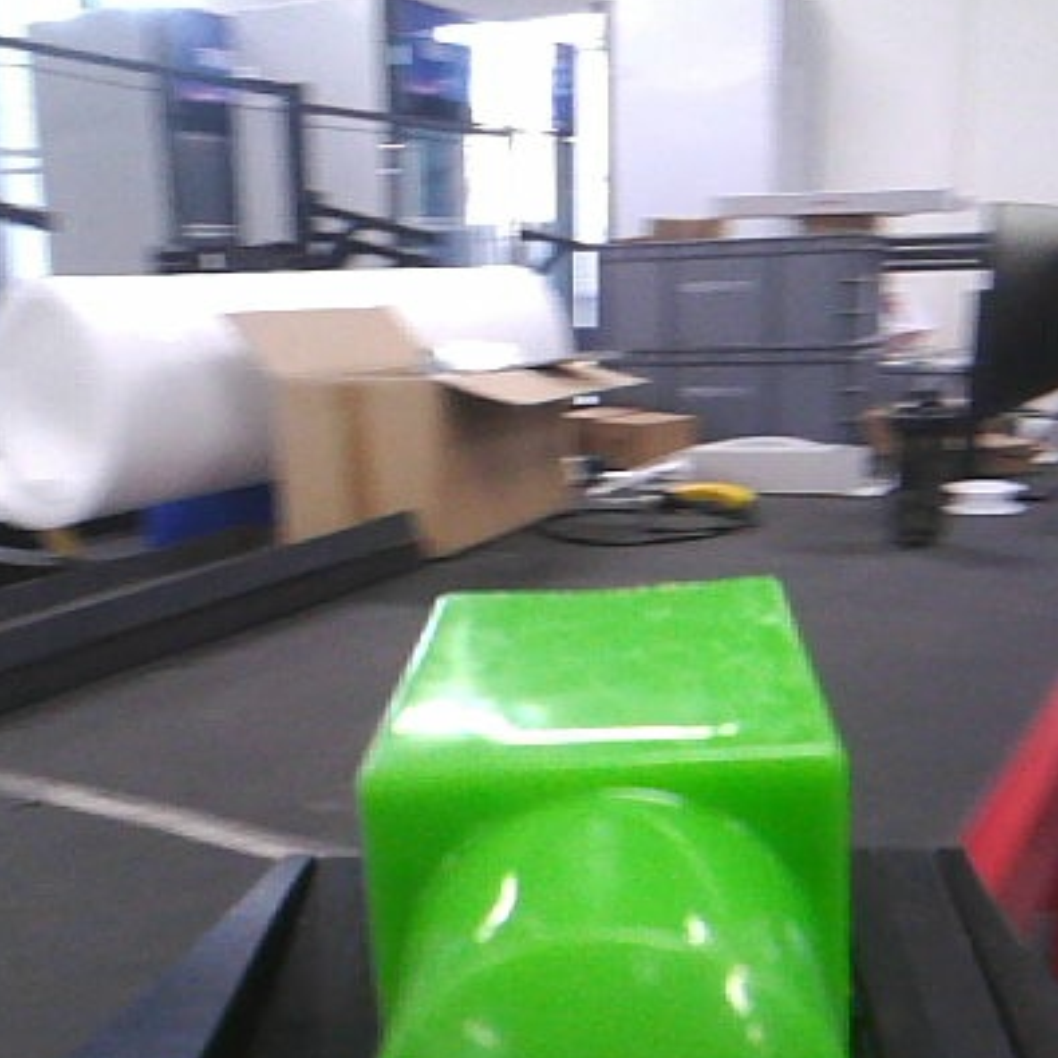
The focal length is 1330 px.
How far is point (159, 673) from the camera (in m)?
1.294
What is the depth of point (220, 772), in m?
1.038
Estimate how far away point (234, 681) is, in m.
1.264
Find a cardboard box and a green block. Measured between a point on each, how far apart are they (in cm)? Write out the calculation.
Cardboard box: pixel (405, 421), depth ~ 172.6 cm
Green block: pixel (609, 837), depth ~ 9.1 cm
Offset across the image ~ 31.6 cm
Depth offset = 172.6 - 9.1 = 163.5 cm
Total distance = sqrt(offset across the image**2 + depth offset**2) = sqrt(31.6**2 + 163.5**2) = 166.5 cm
